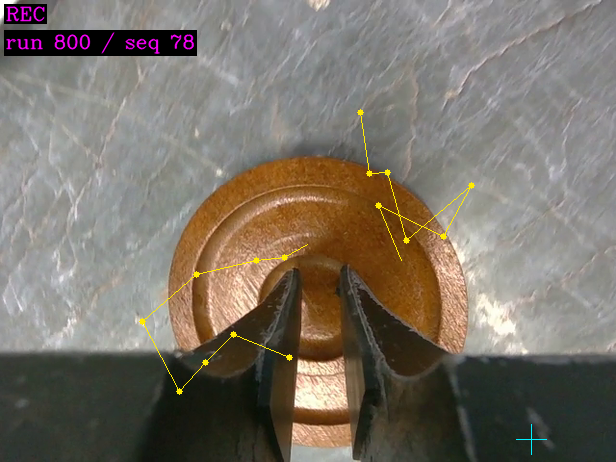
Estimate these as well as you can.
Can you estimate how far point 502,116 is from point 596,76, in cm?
~3.1 cm
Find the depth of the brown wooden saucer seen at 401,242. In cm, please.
~14.5 cm
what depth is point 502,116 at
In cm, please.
~13.8 cm
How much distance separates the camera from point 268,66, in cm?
~15.1 cm
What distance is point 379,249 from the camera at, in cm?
~14.7 cm
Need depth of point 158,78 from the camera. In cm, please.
~15.9 cm
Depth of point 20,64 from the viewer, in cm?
~17.0 cm
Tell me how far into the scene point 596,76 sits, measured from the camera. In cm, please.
~13.1 cm
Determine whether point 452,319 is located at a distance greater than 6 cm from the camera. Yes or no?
yes
